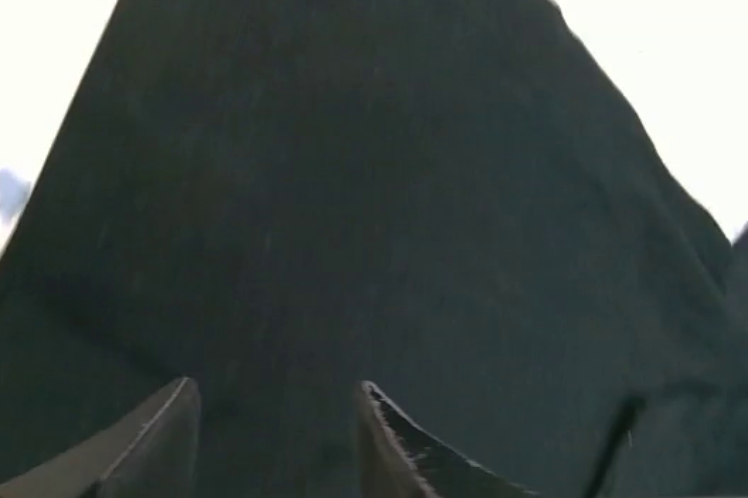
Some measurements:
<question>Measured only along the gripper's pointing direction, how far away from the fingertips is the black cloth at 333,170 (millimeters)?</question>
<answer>roughly 120 mm</answer>
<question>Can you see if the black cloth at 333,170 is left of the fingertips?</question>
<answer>nope</answer>
